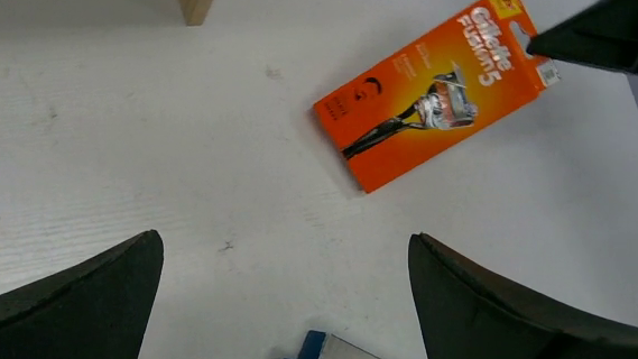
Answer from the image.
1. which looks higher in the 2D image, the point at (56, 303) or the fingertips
the fingertips
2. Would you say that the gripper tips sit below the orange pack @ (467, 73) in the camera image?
yes
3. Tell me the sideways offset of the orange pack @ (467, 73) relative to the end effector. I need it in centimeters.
right 14.7 centimeters
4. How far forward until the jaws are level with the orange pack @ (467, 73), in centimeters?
approx. 24.4 centimeters
